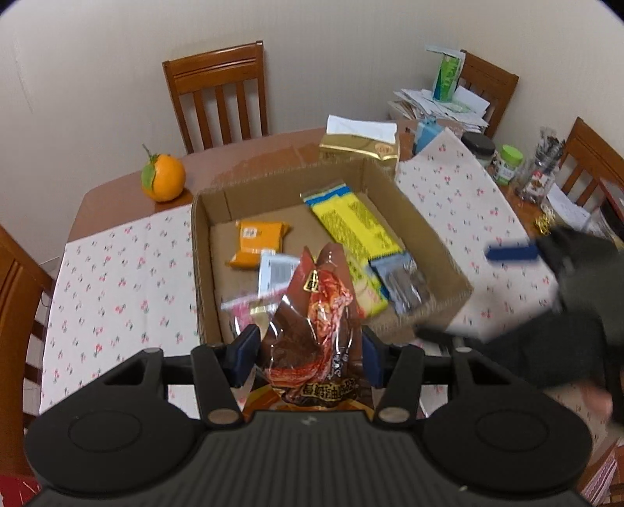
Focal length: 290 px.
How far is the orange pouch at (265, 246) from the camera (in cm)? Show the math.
True span ≈ 5.2 cm
Endpoints: (239, 240), (281, 250)
Span in the image = √((281 - 239)² + (250 - 240)²) = 43 px
Depth = focal length · true span / span in the image = 290 · 5.2 / 43 = 35.1 cm
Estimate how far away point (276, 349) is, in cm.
13.8
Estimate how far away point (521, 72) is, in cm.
79.5
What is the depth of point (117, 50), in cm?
69.3
